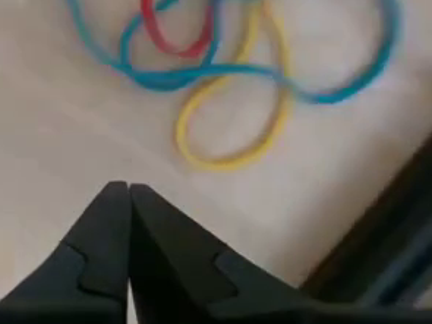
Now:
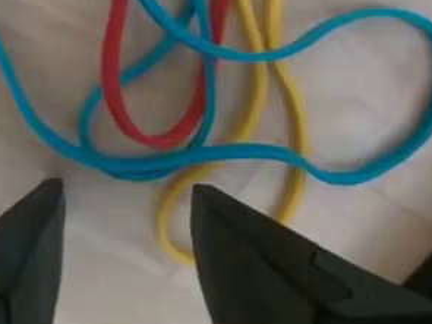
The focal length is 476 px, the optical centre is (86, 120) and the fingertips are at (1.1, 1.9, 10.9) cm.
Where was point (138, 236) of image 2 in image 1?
[159, 141]
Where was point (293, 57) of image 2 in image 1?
out of view
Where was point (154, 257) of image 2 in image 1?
[170, 161]
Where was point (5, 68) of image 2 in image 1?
[70, 3]
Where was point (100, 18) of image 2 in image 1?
out of view
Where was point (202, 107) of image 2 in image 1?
[210, 35]
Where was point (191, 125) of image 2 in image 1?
[202, 47]
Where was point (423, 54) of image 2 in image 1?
[376, 7]
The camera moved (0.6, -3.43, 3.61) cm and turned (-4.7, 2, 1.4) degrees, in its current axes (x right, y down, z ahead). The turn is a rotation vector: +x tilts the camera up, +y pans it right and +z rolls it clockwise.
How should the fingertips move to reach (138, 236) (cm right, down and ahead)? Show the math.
Match in image 1: (159, 141)
Lens distortion: small
With the camera's turn undone = (159, 141) rotated by (4.7, -2, -1.4) degrees = (142, 100)
Disparity in y = 100 - 236 = -136 px
Pixels from centre = 100 - 120 = -20 px
Depth = (focal length · move down - pixels from centre · move ahead) / disparity = (476 · (-3.43) - (-20) · 3.61) / (-136) = (-1632.68 - (-72.2)) / (-136) = -1560.48 / (-136) = 11.5 cm
Right of the camera = (x - centre x) · depth / focal length = (138 - 86) · 11.5 / 476 = 1.3 cm
Down from the camera = (y - centre y) · depth / focal length = (236 - 120) · 11.5 / 476 = 2.8 cm
From the fingertips = (right, down, depth) - fingertips = (1.3, 2.8, 11.5) - (1.1, 1.9, 10.9) = (0.2, 0.9, 0.6) cm
Between the fingers? maybe
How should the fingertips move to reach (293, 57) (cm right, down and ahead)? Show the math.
Match in image 1: out of view, so can't triangulate
Depth by eye ≈ 10.1 cm
Right of the camera = (x - centre x) · depth / focal length = (293 - 86) · 10.1 / 476 = 4.4 cm
Down from the camera = (y - centre y) · depth / focal length = (57 - 120) · 10.1 / 476 = -1.3 cm
From the fingertips = (right, down, depth) - fingertips = (4.4, -1.3, 10.1) - (1.1, 1.9, 10.9) = (3.3, -3.2, -0.8) cm
Between the fingers? no
